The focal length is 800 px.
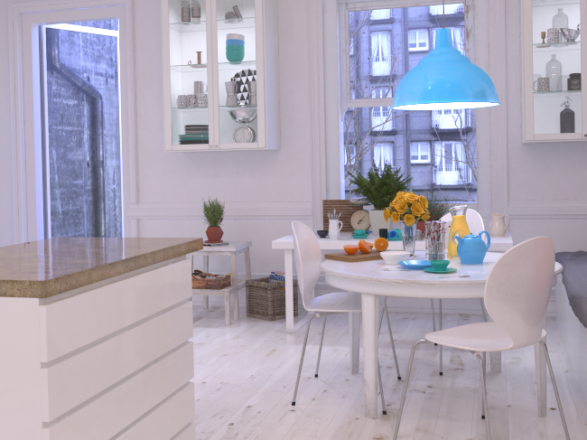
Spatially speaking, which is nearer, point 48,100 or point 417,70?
point 417,70

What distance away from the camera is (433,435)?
338 cm

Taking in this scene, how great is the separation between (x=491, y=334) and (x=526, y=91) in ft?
8.72

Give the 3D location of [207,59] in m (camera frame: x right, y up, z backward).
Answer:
(-0.65, 1.21, -5.95)

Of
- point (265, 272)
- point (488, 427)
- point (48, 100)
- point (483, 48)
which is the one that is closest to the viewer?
point (488, 427)

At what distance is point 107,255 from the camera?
2615 millimetres

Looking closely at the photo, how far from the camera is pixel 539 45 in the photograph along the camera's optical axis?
17.7 ft

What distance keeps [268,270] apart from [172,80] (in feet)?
5.46

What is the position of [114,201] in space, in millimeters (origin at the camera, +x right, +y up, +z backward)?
(-1731, 182, -7664)

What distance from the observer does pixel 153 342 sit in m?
2.71

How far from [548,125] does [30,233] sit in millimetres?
4343

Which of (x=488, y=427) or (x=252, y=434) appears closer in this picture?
(x=488, y=427)

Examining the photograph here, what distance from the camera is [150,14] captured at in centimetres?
645

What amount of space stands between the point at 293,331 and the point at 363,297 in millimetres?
1844

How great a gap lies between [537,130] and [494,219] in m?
0.69

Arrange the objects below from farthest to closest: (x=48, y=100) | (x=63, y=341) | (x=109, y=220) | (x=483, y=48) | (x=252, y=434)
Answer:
1. (x=109, y=220)
2. (x=48, y=100)
3. (x=483, y=48)
4. (x=252, y=434)
5. (x=63, y=341)

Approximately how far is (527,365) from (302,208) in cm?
231

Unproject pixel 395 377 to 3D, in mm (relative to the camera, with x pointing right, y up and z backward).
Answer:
(533, -819, -4264)

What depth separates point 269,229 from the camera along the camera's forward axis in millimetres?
6341

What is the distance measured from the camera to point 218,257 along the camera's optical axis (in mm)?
6461

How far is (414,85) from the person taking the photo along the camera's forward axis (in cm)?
407

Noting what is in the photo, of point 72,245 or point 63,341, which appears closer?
point 63,341

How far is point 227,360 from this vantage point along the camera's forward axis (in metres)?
4.65
